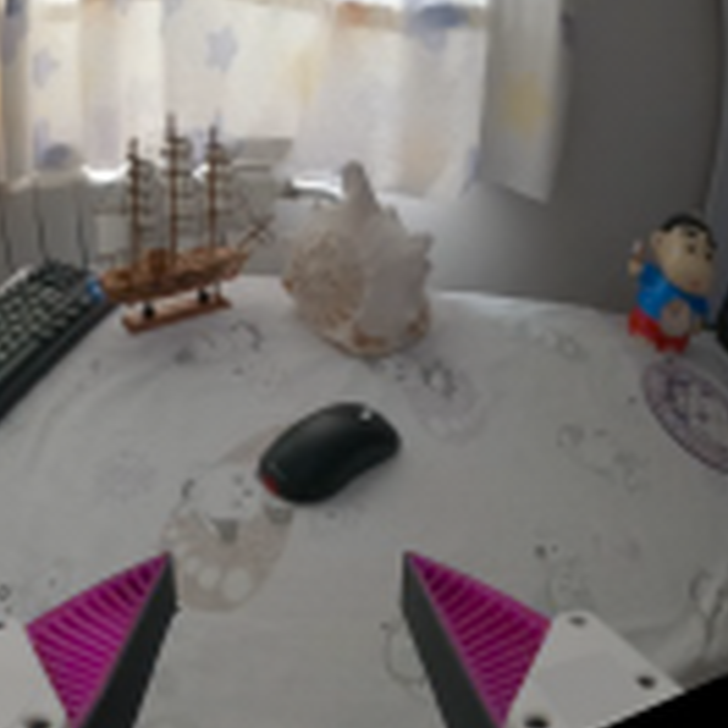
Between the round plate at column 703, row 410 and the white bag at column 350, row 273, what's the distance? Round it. 53 centimeters
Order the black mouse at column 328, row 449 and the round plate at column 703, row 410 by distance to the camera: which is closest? the black mouse
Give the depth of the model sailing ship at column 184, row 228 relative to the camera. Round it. 48 centimeters
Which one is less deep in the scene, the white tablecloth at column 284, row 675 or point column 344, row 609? the white tablecloth at column 284, row 675
